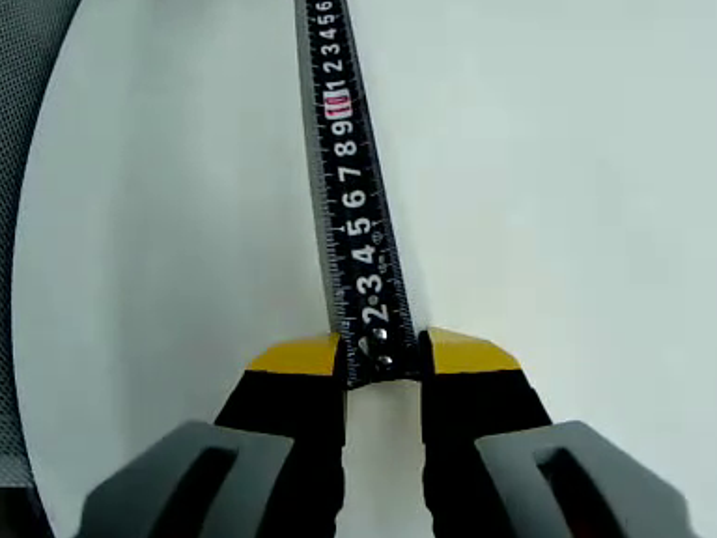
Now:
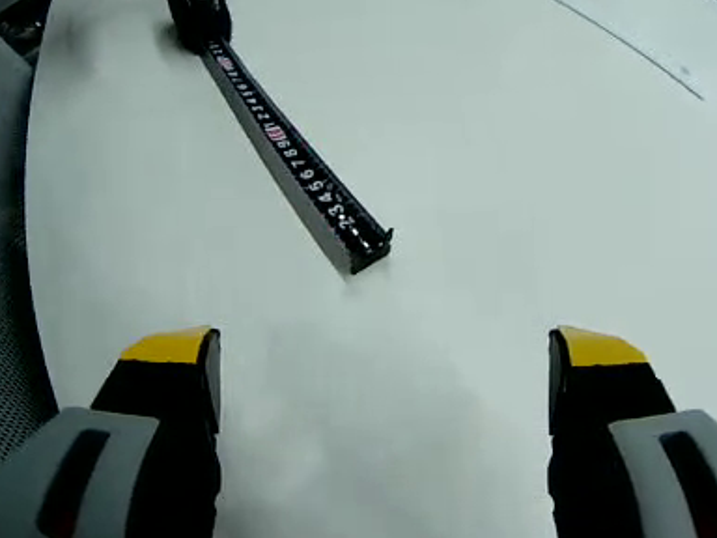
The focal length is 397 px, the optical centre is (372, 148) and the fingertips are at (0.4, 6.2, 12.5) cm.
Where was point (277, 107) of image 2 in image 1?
[357, 57]
